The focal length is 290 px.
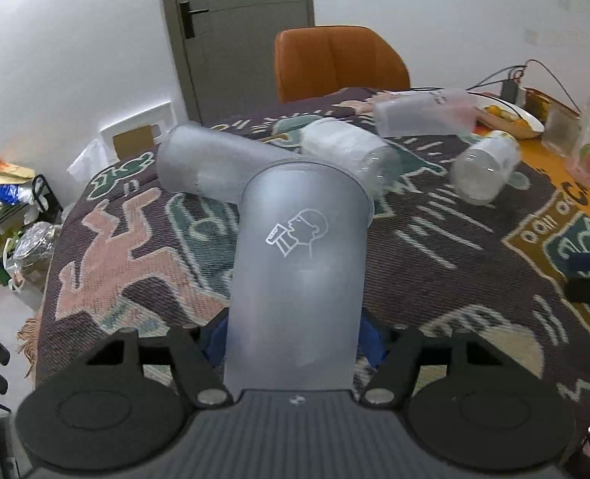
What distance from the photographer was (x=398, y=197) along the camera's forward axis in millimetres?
287

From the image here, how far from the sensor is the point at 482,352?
72 millimetres

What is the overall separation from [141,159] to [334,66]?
63.4cm

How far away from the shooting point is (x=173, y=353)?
0.078m

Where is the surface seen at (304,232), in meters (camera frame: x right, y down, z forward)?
(0.004, -0.003, 0.124)

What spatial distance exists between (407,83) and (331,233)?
889 millimetres

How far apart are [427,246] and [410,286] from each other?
0.166 feet

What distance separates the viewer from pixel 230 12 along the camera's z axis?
3.806 feet

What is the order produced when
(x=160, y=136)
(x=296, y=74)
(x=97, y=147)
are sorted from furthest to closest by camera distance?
(x=160, y=136), (x=97, y=147), (x=296, y=74)

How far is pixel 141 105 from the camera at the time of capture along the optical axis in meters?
1.282

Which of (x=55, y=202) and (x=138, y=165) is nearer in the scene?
(x=138, y=165)

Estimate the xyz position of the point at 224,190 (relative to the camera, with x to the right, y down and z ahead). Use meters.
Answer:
(-0.069, -0.049, 0.273)

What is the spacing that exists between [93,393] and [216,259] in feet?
0.652

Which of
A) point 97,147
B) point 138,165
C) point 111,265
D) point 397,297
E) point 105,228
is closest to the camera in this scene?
point 397,297

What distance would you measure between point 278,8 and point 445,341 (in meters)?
1.803

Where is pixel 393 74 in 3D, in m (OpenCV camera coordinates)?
(0.311, -0.527, 0.758)

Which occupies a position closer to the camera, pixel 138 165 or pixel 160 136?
pixel 138 165

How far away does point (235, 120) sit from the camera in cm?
48.2

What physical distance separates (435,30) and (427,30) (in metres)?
0.037

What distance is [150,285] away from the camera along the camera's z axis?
0.745ft

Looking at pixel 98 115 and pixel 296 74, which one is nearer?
pixel 296 74

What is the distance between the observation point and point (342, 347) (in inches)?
4.40

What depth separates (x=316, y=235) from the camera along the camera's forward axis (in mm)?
124
